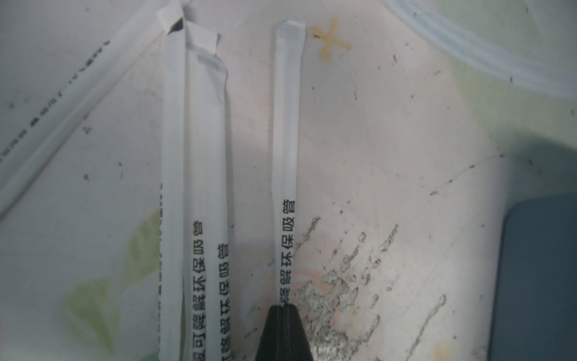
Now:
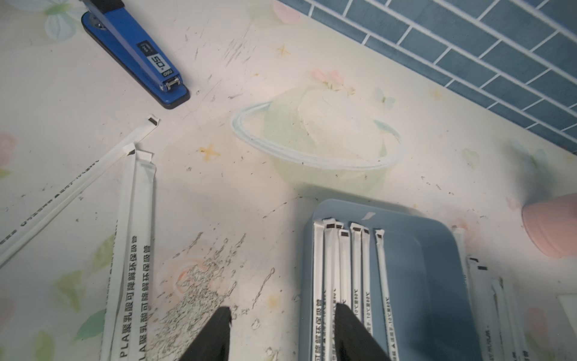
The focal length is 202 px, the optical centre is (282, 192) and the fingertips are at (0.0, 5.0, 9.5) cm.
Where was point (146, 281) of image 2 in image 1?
[226, 314]
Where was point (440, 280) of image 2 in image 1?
out of view
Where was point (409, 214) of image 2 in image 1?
out of view
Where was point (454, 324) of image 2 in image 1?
out of view
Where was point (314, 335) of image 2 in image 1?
out of view
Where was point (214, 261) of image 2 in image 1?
[341, 277]
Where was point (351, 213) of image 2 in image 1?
out of view
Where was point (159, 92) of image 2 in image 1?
out of view
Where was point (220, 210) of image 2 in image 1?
[352, 174]
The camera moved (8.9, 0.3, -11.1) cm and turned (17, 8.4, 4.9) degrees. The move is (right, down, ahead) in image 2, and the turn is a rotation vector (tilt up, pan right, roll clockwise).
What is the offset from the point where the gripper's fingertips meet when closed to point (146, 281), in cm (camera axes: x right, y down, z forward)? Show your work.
Same point in image 1: (226, 314)
Lens distortion: small
With the camera's turn undone = (226, 314) rotated by (-17, -8.4, -4.9) degrees = (188, 438)
Disparity in y = 438 − 281 = 157 px
Pixels from centre = 438 − 192 = 246 px
Depth = (focal length × move down − pixels from centre × move ahead) / disparity = (202 × 0.3 − 246 × (-11.1)) / 157 = (60.6 − (-2730.6)) / 157 = 2791.2 / 157 = 17.8 cm
Right of the camera ≈ -12.0 cm
Down from the camera ≈ 7.2 cm
From the fingertips = (right, down, depth) − fingertips = (-12.0, 7.2, 17.8) − (0.0, 5.0, 9.5) = (-12.0, 2.2, 8.3) cm
Would the fingertips close on that exact spot? no
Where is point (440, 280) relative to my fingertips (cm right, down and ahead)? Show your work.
Same point in image 1: out of view, so can't triangulate
Depth ≈ 24.4 cm
Right of the camera ≈ 19.2 cm
Down from the camera ≈ 9.9 cm
From the fingertips = (right, down, depth) − fingertips = (19.2, 9.9, 24.4) − (0.0, 5.0, 9.5) = (19.2, 4.9, 14.9) cm
Would the fingertips close on that exact spot? no
